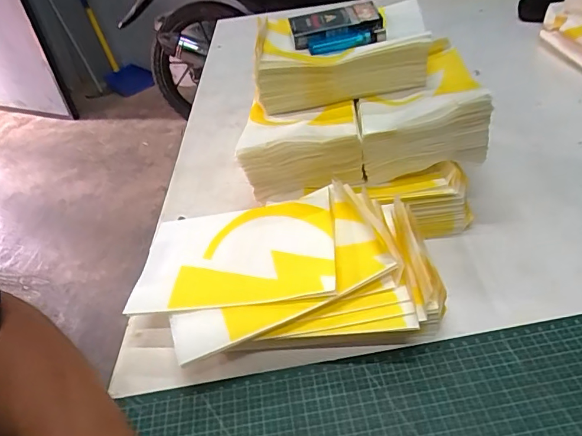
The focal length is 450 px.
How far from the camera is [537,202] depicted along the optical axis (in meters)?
0.483

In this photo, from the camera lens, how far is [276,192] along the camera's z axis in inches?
18.79

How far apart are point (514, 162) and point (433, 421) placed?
14.30 inches

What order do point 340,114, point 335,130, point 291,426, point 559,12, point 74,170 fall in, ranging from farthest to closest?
point 74,170 → point 559,12 → point 340,114 → point 335,130 → point 291,426

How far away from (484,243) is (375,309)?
0.554 feet

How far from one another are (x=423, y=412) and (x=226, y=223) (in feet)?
0.775

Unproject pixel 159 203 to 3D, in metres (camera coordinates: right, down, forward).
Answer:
(-0.519, -0.058, 1.795)

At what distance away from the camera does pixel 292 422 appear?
316 mm

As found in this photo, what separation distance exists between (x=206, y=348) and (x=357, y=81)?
1.038 ft

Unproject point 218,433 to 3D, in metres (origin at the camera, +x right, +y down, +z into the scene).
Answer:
(-0.051, 0.151, 0.316)

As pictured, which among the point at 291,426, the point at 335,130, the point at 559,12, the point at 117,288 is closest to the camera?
the point at 291,426

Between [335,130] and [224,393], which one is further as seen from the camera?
[335,130]

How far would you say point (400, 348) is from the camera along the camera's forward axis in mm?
355

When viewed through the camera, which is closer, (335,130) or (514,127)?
(335,130)

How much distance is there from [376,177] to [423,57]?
0.141 m

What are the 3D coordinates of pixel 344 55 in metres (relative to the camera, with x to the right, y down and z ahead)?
(0.055, -0.168, 0.470)

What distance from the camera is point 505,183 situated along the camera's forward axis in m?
0.514

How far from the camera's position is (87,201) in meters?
1.842

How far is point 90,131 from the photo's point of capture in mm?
2576

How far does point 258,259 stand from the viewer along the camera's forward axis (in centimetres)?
38.4

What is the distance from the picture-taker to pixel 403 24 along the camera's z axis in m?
0.540

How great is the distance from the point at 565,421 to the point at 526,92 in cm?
53.8

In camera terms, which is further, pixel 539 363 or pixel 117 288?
pixel 117 288
